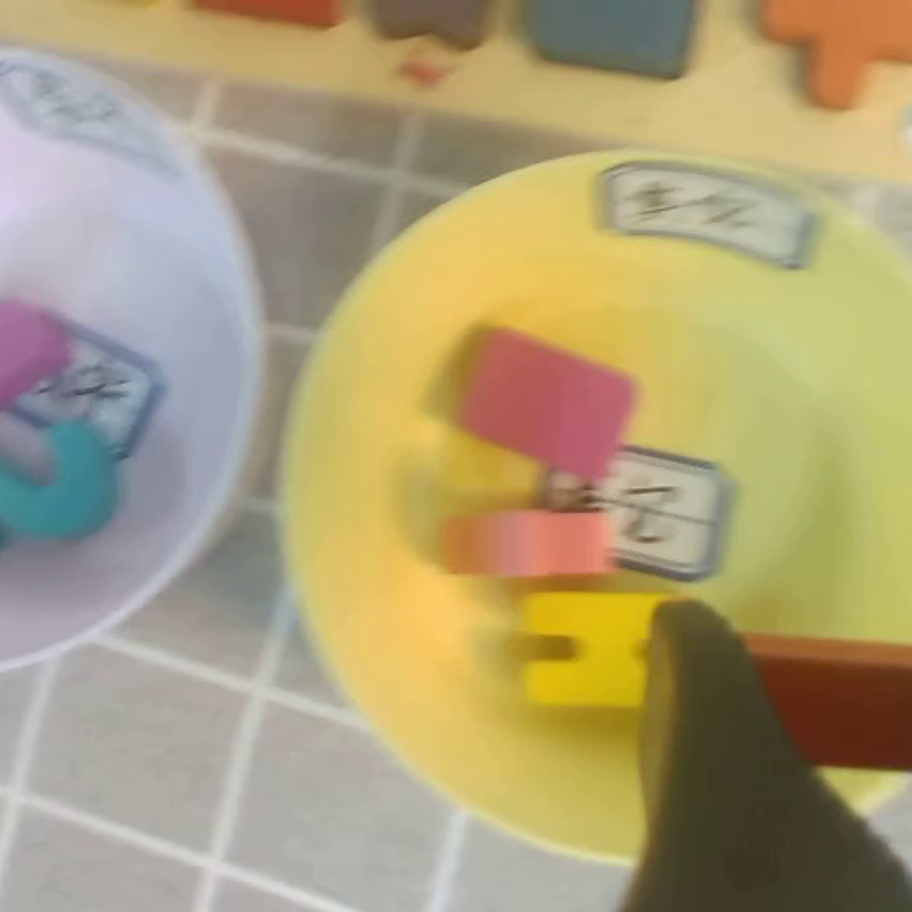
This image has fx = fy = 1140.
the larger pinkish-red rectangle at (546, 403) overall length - 3.3 cm
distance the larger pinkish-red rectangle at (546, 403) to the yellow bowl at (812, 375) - 5.2 cm
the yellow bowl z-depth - 22.7 cm
